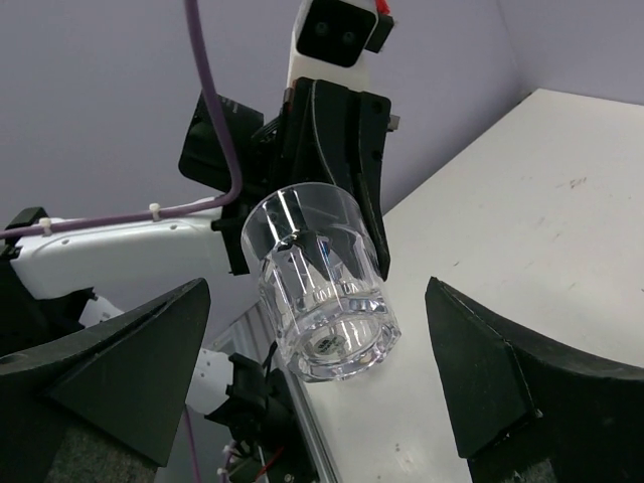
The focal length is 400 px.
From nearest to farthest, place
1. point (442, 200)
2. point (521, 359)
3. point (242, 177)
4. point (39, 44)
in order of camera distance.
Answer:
1. point (521, 359)
2. point (242, 177)
3. point (39, 44)
4. point (442, 200)

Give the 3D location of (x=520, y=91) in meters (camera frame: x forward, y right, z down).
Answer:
(0.849, 0.413, -0.321)

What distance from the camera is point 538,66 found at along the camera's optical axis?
76.0cm

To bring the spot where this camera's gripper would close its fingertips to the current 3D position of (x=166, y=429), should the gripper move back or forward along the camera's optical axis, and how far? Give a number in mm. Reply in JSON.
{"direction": "back", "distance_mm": 36}

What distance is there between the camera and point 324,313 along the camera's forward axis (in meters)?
0.15

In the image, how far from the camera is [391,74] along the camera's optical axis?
0.74 m

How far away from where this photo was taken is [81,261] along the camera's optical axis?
344 mm

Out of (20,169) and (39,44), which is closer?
(39,44)

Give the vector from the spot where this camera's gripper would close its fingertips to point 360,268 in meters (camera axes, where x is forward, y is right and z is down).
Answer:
(0.012, 0.018, -0.007)

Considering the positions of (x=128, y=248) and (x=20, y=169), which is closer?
(x=128, y=248)

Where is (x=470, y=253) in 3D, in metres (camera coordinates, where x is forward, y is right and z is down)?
(0.623, 0.221, 0.022)

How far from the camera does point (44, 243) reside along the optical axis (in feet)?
1.11

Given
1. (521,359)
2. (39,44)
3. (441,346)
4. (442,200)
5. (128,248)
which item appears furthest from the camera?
(442,200)

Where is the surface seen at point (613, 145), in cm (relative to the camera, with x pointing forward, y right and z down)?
(60.2, 43.6, -14.5)

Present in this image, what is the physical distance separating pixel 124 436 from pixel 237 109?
261mm

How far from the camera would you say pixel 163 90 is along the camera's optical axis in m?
0.62

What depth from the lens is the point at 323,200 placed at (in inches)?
6.96

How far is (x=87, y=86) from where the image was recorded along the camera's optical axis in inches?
22.87

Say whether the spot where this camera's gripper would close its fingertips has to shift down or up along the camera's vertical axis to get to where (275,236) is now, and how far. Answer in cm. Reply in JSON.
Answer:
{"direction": "up", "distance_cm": 1.9}

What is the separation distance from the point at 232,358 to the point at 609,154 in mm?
630

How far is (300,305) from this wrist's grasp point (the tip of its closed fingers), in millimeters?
9

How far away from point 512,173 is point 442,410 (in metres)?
0.42

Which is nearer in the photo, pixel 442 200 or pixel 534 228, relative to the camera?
pixel 534 228

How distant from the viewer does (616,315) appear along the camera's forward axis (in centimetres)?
44.6

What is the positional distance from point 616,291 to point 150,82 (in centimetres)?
70.2

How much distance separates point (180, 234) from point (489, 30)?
2.399 ft

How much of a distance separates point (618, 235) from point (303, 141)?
1.551ft
